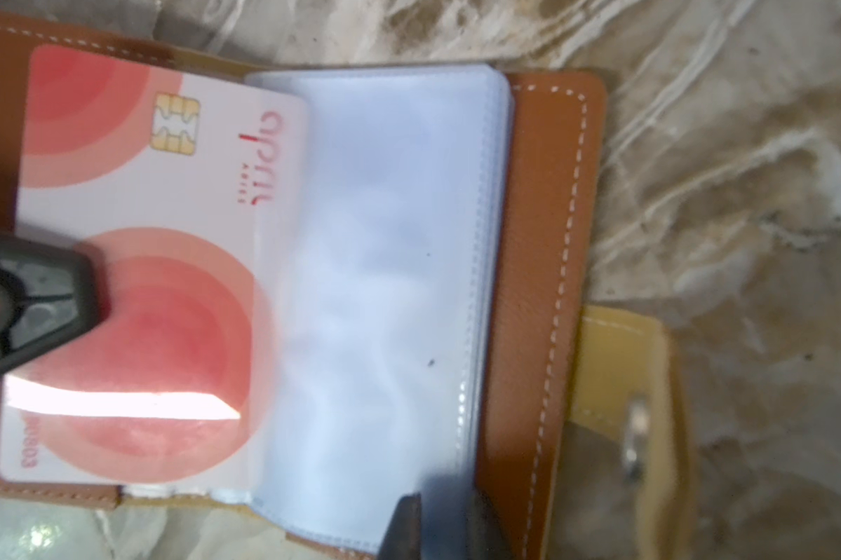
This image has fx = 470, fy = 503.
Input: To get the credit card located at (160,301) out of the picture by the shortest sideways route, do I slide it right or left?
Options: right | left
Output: left
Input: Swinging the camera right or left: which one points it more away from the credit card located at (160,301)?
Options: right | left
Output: right
